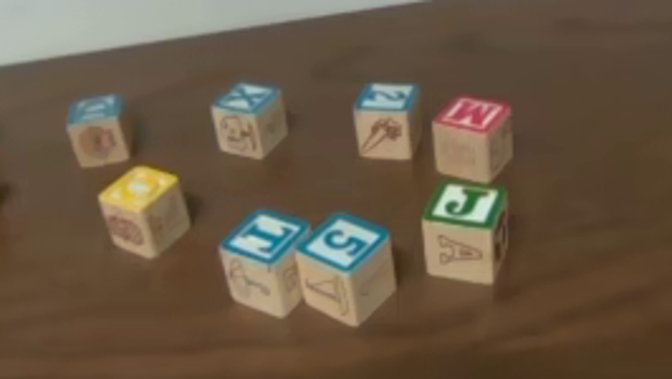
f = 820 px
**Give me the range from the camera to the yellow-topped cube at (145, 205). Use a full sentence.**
From the lens, the yellow-topped cube at (145, 205) is about 385 mm away.

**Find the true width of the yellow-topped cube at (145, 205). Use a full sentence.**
Side to side, the width of the yellow-topped cube at (145, 205) is about 44 mm.

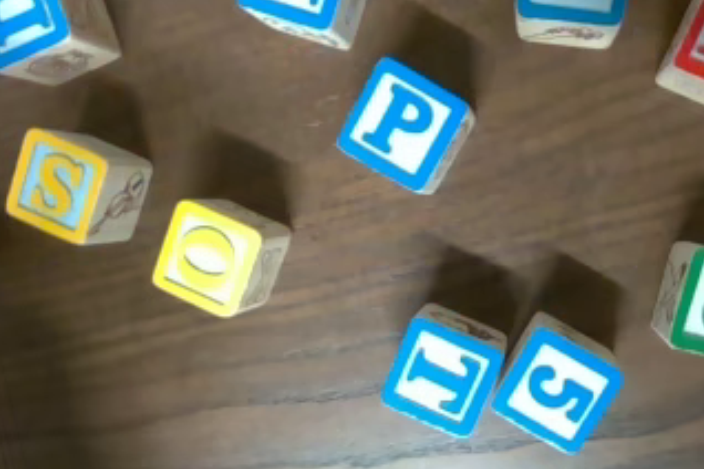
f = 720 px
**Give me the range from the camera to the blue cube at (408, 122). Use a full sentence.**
From the lens, the blue cube at (408, 122) is about 210 mm away.

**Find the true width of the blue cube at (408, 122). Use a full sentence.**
Side to side, the width of the blue cube at (408, 122) is about 33 mm.

